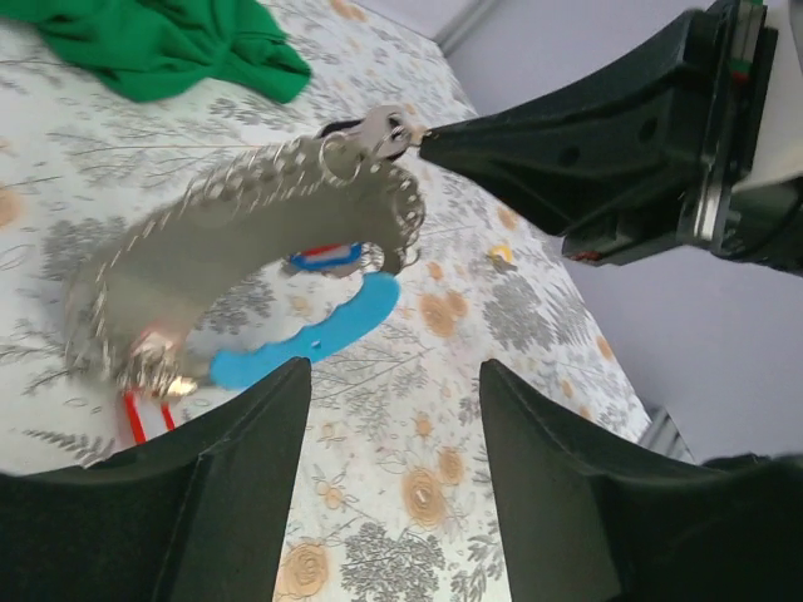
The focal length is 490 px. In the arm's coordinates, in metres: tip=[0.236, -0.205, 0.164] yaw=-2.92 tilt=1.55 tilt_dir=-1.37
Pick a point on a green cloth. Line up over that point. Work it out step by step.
Green cloth: at (148, 49)
Going straight down, the gripper lands at: (189, 489)
Offset right in the picture ≈ -0.111 m
Offset up in the picture ≈ 0.253 m
Picture right, in the arm's axes = (cos(yaw), sin(yaw)) = (cos(-2.92), sin(-2.92)) = (-0.976, -0.220)
Picture up, in the arm's axes = (-sin(yaw), cos(yaw)) = (0.220, -0.976)
Move = offset right * picture right + offset up * picture up = -0.111 * (-0.976, -0.220) + 0.253 * (0.220, -0.976) = (0.164, -0.223) m
Target = tip + move = (0.236, -0.205) + (0.164, -0.223) = (0.400, -0.428) m
Distance to move = sqrt(0.164^2 + (-0.223)^2) = 0.277 m
Already lined up (within 0.02 m)? 0.277 >= 0.02, so no
